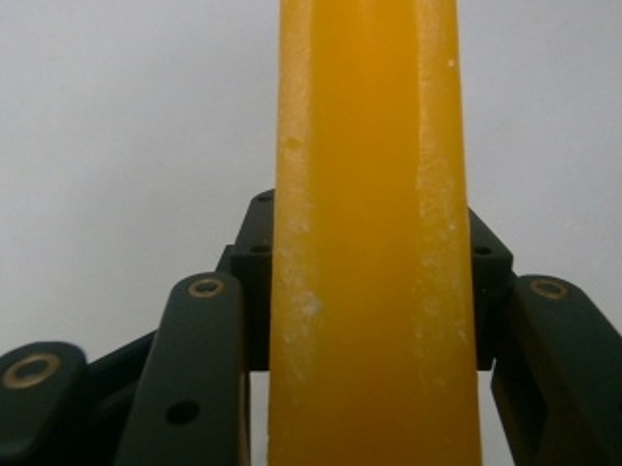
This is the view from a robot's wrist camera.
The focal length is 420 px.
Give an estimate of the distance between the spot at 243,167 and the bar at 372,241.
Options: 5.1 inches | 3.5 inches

5.1 inches

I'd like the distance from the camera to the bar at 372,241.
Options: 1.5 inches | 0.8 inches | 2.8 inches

2.8 inches

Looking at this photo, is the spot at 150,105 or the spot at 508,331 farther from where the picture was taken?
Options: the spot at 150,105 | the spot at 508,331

the spot at 150,105

